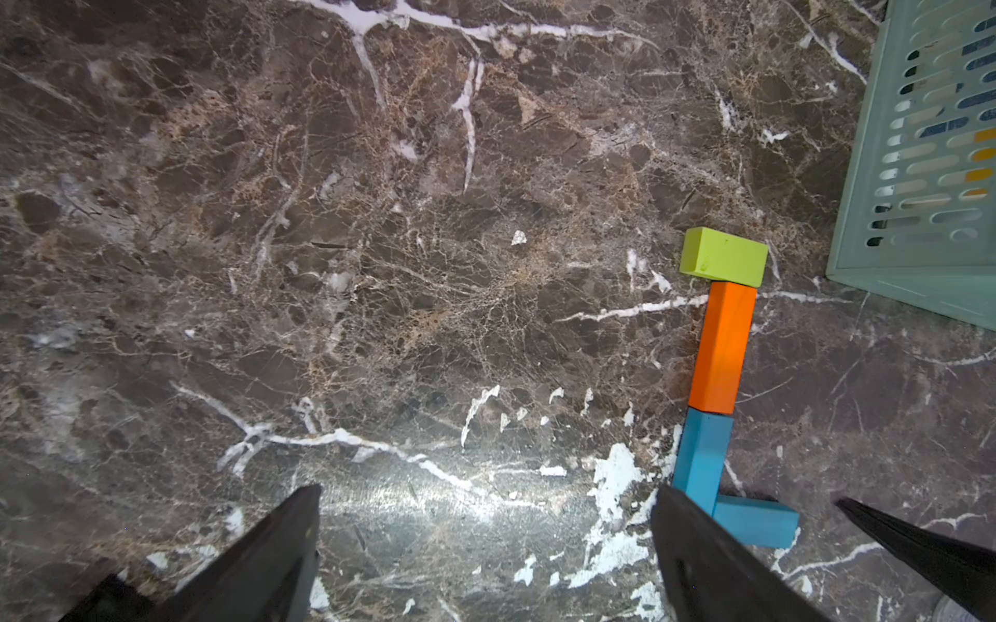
How far off is the teal blue block located at column 707, row 433 from the hand's fingertips? (Unit: cm) No need to be exact. Answer: Roughly 23 centimeters.
Could you work out how far sideways the hand has to go to line up with the orange block located at column 731, row 299? (Unit: cm) No need to be exact. Answer: Right by 18 centimeters.
Would a move to the left bring the gripper in line with the lime green block located at column 721, row 255? Reply YES or NO. Answer: NO.
